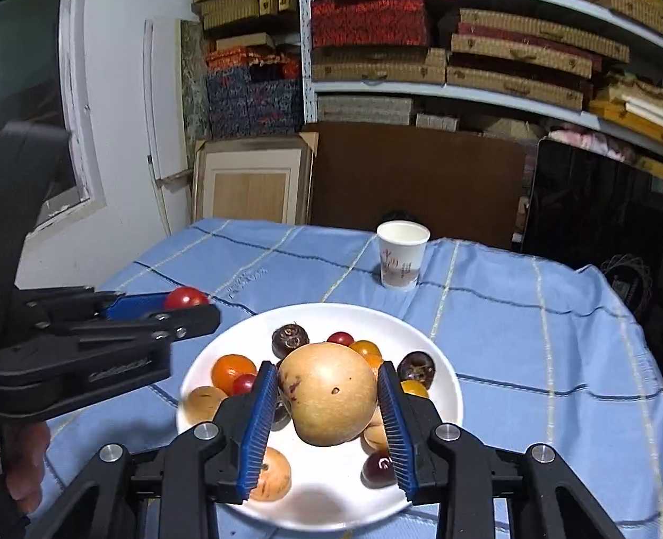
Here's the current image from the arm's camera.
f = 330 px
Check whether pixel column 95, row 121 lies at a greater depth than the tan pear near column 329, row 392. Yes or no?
Yes
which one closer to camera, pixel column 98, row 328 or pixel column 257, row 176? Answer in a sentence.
Pixel column 98, row 328 is in front.
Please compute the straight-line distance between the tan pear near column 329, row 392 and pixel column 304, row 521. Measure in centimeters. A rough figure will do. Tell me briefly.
Just about 14 centimeters.
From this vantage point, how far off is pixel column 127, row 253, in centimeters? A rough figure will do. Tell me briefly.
132 centimeters from the camera.
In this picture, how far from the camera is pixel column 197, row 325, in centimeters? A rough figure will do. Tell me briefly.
17 centimeters from the camera.
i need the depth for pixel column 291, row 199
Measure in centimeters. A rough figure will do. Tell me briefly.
Around 135 centimeters.
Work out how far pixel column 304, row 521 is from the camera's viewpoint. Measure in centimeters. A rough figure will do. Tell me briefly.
Looks like 17 centimeters.
